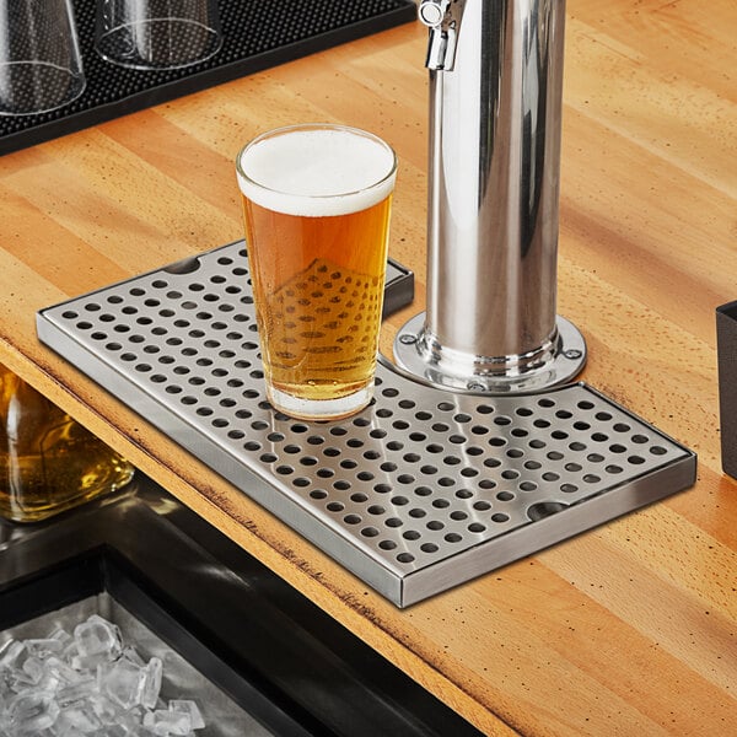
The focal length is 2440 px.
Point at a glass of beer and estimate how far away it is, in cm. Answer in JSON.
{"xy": [317, 262], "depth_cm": 128.7}
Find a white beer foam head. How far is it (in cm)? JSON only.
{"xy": [317, 171], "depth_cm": 130.8}
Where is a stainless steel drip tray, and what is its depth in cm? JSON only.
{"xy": [381, 458], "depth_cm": 131.7}
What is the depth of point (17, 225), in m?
1.561
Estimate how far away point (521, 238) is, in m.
1.351
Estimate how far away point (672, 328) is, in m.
1.458
